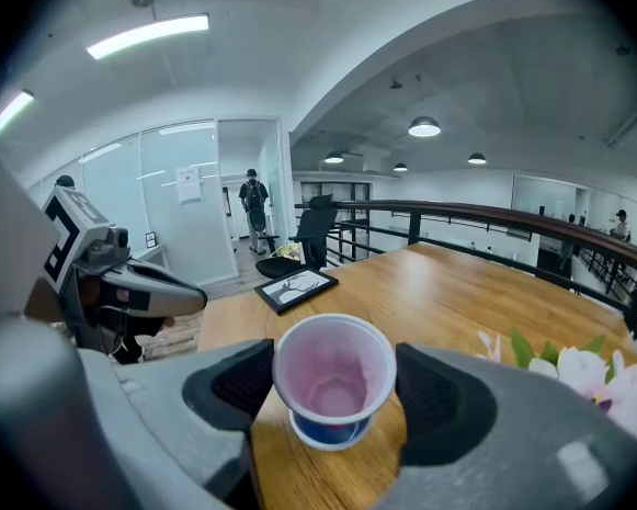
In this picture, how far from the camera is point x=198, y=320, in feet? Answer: 5.0 feet
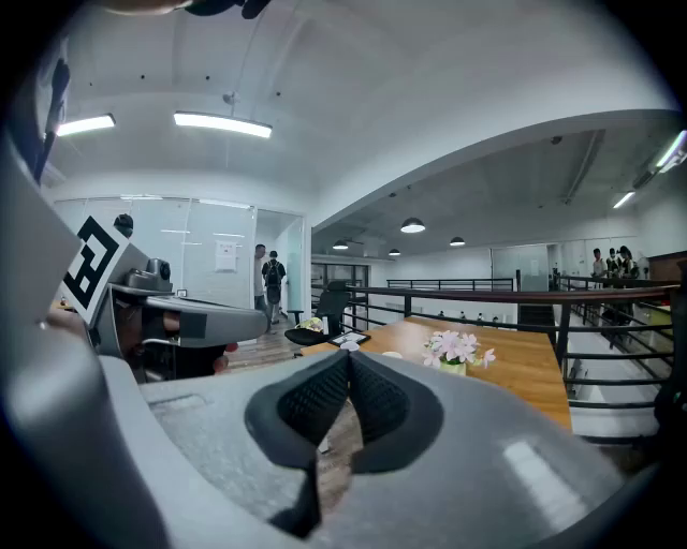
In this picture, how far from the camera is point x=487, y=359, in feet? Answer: 1.3 feet
